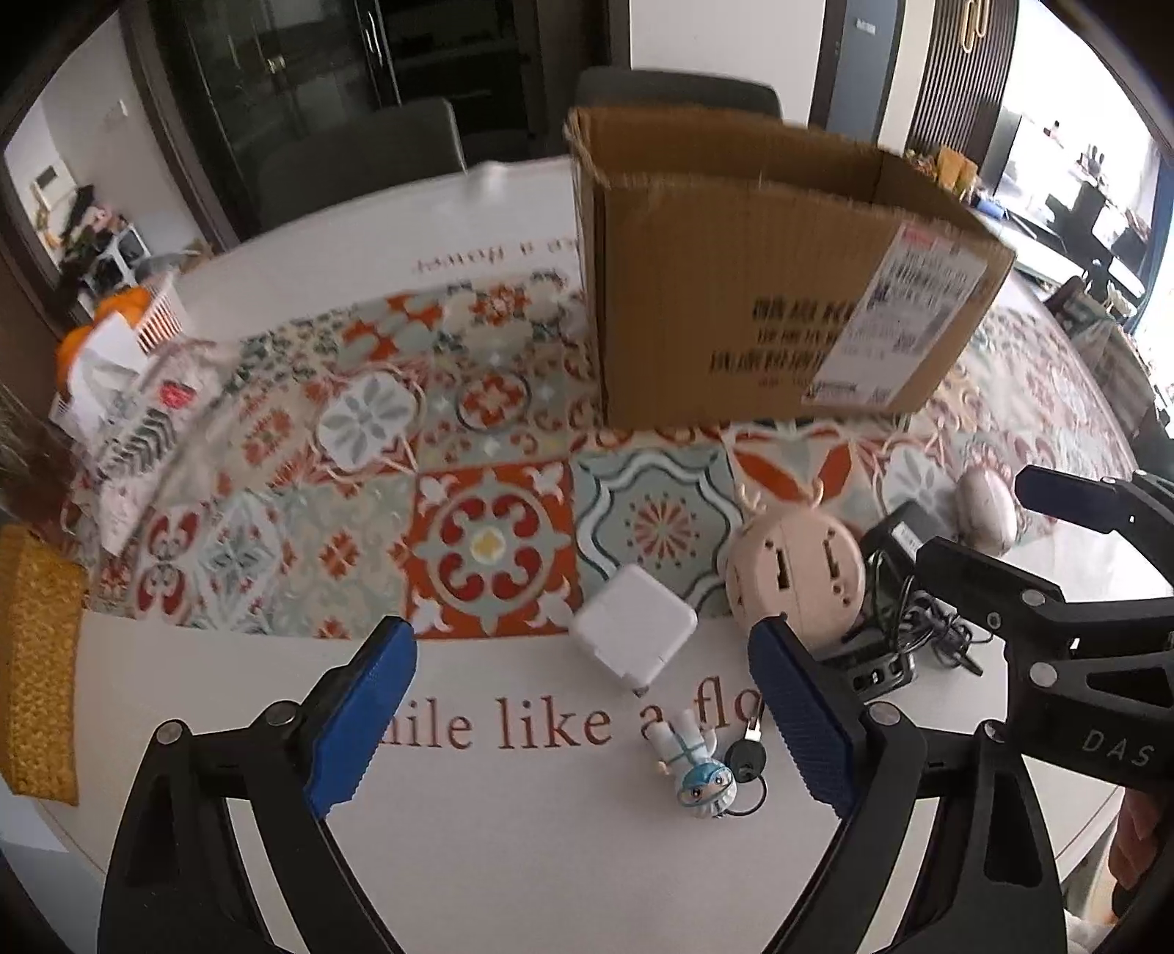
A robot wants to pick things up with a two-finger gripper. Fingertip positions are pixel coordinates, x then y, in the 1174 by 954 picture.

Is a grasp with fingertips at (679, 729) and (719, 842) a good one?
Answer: No

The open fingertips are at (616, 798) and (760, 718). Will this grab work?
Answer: Yes

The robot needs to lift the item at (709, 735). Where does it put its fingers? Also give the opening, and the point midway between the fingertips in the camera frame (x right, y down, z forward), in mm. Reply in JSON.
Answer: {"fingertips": [[641, 784], [740, 739]], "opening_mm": 50, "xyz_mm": [50, 119, 175]}

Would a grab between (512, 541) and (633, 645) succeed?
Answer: No

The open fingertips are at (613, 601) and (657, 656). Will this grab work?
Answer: No

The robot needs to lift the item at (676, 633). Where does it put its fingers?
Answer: [[580, 589], [684, 677]]

